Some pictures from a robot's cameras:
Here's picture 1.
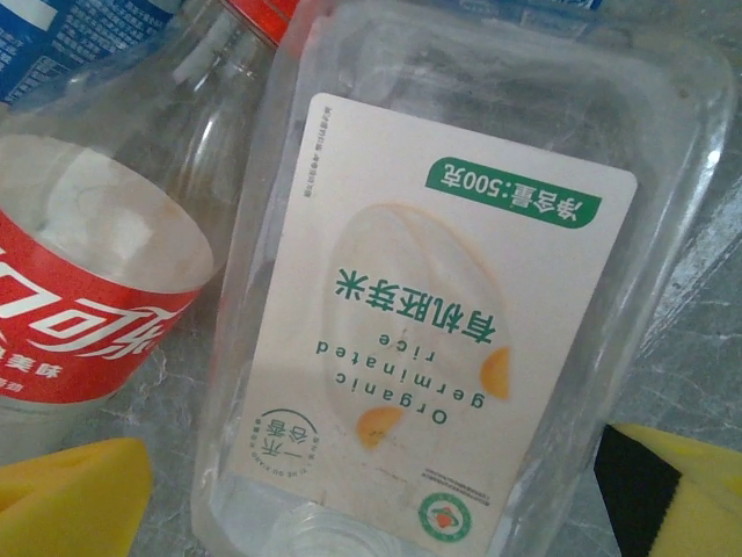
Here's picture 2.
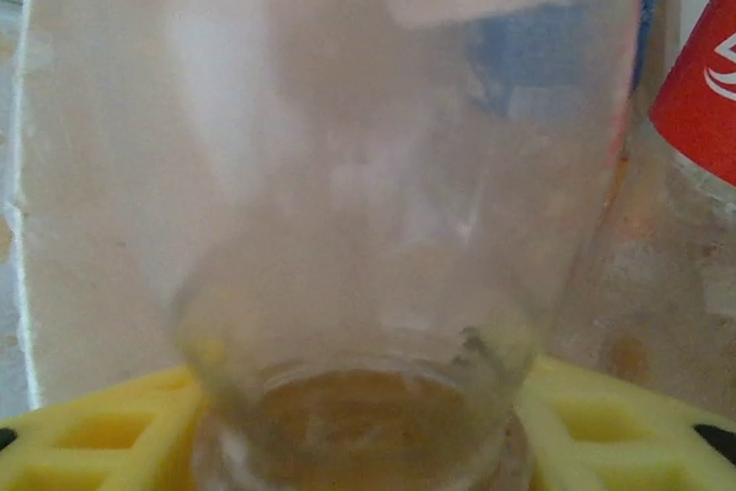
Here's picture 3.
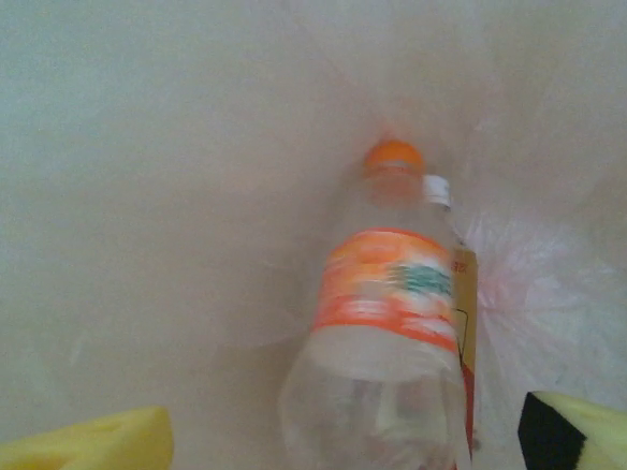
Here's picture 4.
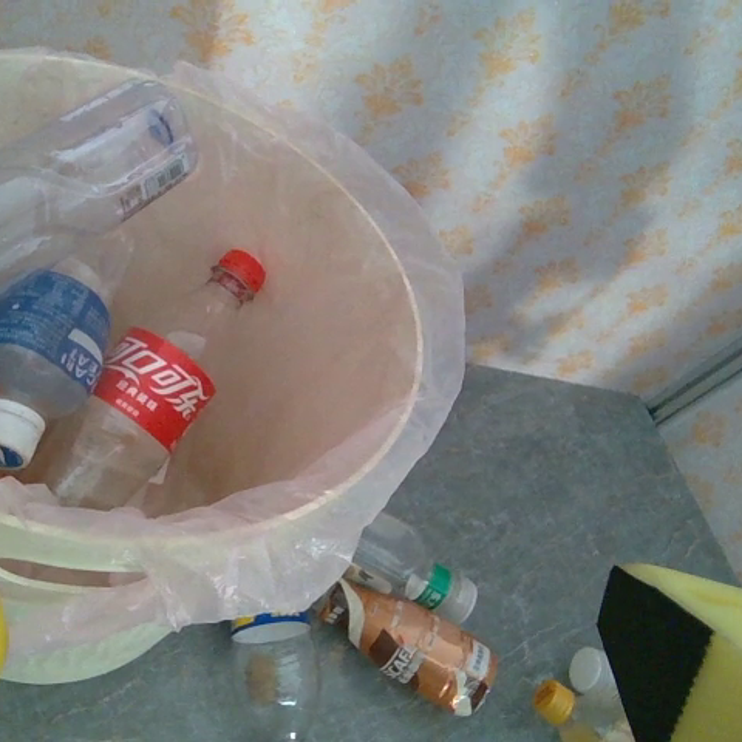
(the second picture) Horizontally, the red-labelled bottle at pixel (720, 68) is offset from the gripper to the right.
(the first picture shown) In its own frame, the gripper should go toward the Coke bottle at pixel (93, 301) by 65 millimeters left and 22 millimeters up.
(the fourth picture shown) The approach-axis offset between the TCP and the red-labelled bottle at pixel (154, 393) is 213 millimeters.
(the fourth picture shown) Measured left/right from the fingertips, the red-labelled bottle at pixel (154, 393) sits 77 millimeters left.
